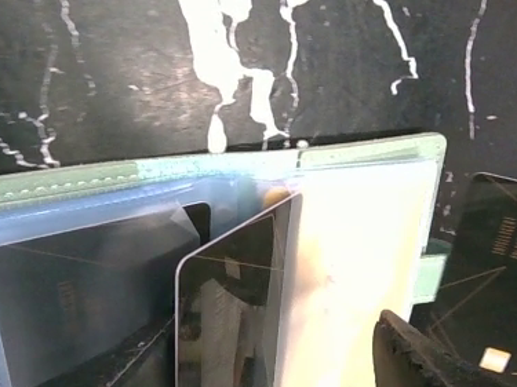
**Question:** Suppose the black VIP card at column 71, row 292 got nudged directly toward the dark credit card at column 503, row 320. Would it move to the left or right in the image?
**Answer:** right

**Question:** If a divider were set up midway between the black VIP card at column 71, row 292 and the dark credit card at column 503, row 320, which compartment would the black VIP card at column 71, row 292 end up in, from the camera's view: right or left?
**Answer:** left

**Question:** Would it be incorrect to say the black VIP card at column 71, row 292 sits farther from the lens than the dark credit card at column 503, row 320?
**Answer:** yes

